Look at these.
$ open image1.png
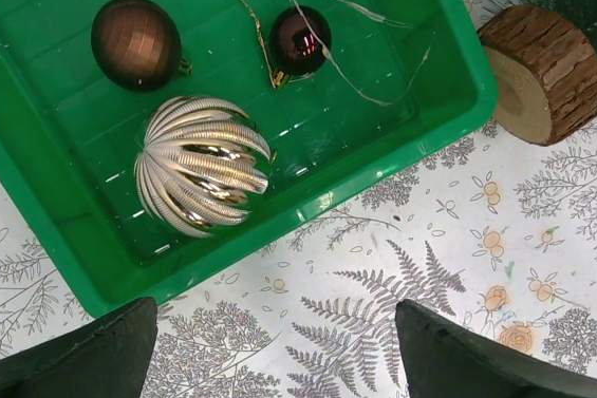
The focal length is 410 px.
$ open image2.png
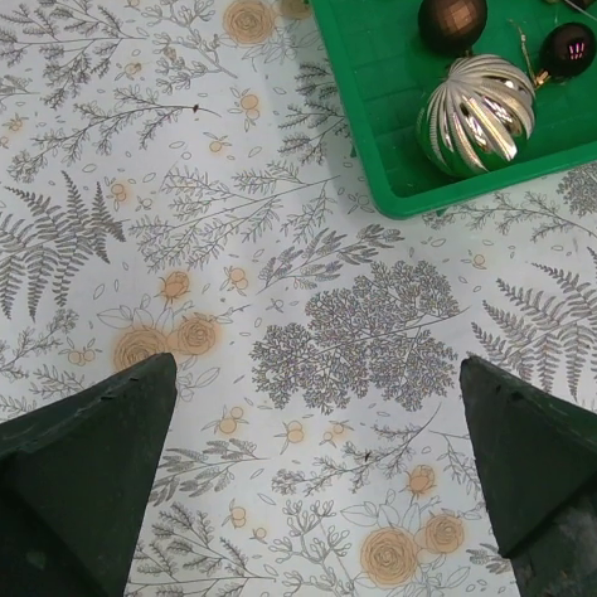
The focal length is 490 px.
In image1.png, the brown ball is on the left.
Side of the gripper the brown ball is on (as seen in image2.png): right
